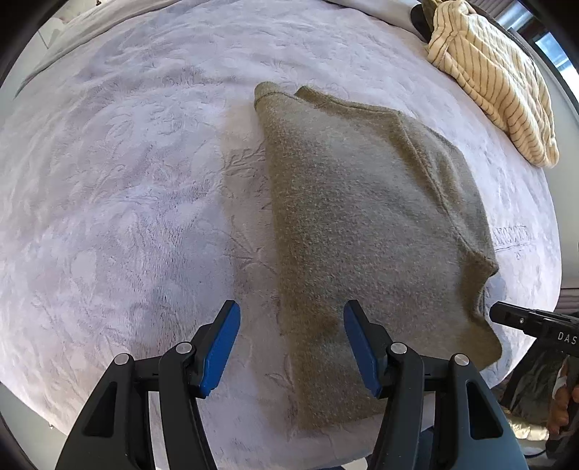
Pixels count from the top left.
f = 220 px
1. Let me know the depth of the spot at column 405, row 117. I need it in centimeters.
About 19.8 cm.
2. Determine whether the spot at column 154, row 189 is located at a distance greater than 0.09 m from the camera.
Yes.
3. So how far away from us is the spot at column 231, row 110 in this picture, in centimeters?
About 19.1 cm.
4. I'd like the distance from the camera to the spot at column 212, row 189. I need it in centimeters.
About 17.8 cm.
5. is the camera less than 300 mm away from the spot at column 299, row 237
Yes.
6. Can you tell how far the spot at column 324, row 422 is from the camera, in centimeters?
About 12.7 cm.
